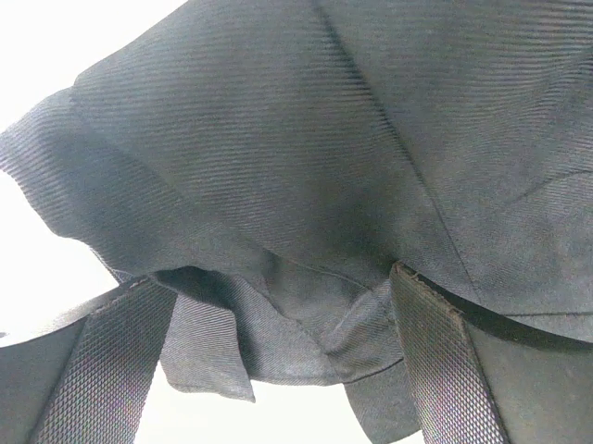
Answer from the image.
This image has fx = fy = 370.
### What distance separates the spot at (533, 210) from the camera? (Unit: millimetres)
Depth: 131 millimetres.

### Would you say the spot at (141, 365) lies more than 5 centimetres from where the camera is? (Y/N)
Y

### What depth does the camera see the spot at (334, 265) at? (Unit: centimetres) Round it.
Somewhere near 13 centimetres.

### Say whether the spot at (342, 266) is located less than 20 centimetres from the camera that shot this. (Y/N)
Y

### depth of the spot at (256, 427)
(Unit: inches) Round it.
The spot at (256, 427) sits about 10 inches away.

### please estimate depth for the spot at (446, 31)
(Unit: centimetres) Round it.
Maybe 9 centimetres.

